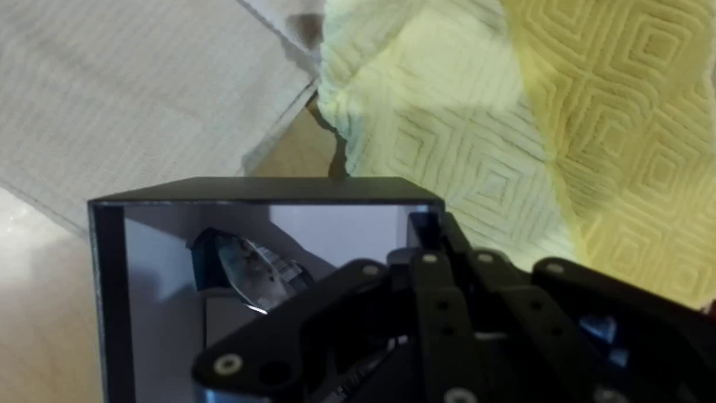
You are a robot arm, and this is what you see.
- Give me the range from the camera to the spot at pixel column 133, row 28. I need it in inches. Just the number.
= 10.3
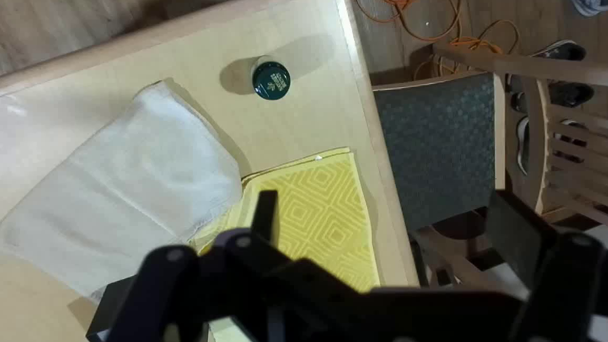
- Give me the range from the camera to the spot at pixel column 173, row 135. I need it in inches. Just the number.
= 22.7
